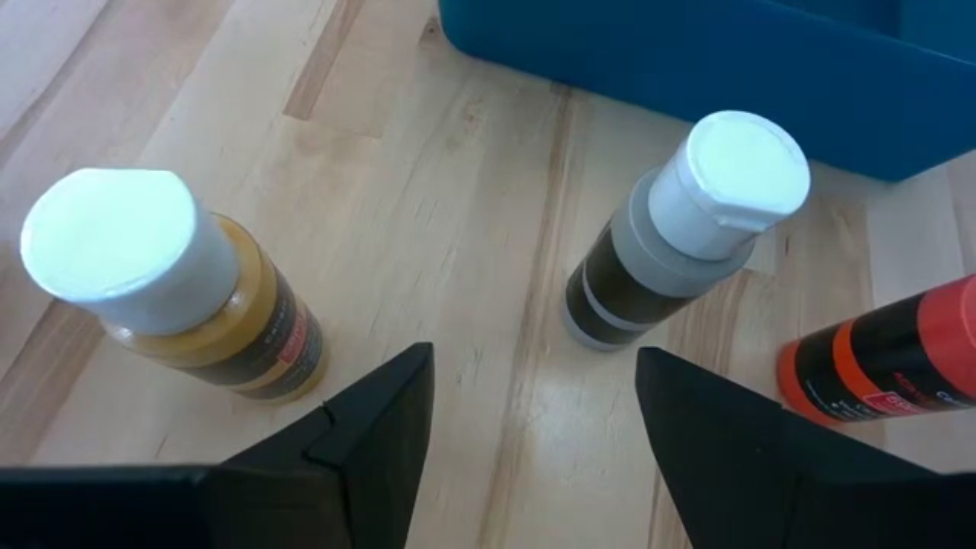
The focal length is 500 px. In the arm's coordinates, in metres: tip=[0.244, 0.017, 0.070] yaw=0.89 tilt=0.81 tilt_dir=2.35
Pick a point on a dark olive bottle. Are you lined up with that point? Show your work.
Dark olive bottle: at (679, 229)
Spot straight below the gripper: (499, 423)
Offset right in the image ≈ 0.030 m
Offset up in the image ≈ 0.025 m
Image right, in the arm's axes = (cos(yaw), sin(yaw)) = (cos(0.89), sin(0.89)) = (0.629, 0.777)
Image up, in the arm's axes = (-sin(yaw), cos(yaw)) = (-0.777, 0.629)
Move = offset right × image right + offset up × image up = 0.030 × (0.629, 0.777) + 0.025 × (-0.777, 0.629) = (-0.001, 0.039) m
Target = tip + move = (0.244, 0.017) + (-0.001, 0.039) = (0.243, 0.056) m
Length of the move = √((-0.001)² + 0.039²) = 0.039 m
Lined up (within 0.02 m)? 0.039 ≥ 0.02, so no
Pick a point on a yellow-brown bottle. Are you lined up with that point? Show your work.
Yellow-brown bottle: at (170, 290)
Spot straight below the gripper: (499, 423)
Offset right in the image ≈ -0.068 m
Offset up in the image ≈ 0.004 m
Image right, in the arm's axes = (cos(yaw), sin(yaw)) = (cos(0.89), sin(0.89)) = (0.629, 0.777)
Image up, in the arm's axes = (-sin(yaw), cos(yaw)) = (-0.777, 0.629)
Move = offset right × image right + offset up × image up = -0.068 × (0.629, 0.777) + 0.004 × (-0.777, 0.629) = (-0.046, -0.050) m
Target = tip + move = (0.244, 0.017) + (-0.046, -0.050) = (0.198, -0.033) m
Length of the move = √((-0.046)² + (-0.050)²) = 0.068 m
Lined up (within 0.02 m)? 0.068 ≥ 0.02, so no
